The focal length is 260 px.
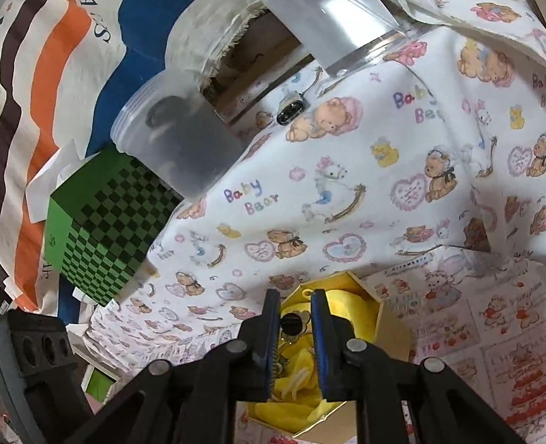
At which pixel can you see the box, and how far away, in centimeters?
(392, 324), 12.4 centimeters

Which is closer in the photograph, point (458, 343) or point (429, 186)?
point (458, 343)

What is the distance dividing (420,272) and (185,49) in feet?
0.886

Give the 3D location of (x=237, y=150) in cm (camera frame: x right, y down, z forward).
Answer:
(-3.1, -6.2, 21.5)

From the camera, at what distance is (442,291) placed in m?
0.152

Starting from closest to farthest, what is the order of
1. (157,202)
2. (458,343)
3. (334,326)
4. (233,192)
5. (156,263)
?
1. (334,326)
2. (458,343)
3. (233,192)
4. (156,263)
5. (157,202)

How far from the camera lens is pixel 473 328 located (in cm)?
11.4

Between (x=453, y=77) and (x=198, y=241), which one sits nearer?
(x=453, y=77)

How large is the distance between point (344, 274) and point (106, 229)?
0.243 metres

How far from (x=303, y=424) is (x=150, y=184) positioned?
12.52 inches

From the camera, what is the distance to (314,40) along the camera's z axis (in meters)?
0.152

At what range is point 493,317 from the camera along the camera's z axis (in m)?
0.109

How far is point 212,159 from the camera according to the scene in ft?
0.669

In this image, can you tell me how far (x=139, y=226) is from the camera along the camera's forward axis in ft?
0.898

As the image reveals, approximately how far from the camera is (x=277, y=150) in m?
0.158

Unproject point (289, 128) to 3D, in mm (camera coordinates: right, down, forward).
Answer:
(10, -59, 153)

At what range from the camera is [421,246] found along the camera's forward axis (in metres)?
0.182

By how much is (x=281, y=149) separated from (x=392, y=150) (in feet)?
0.225
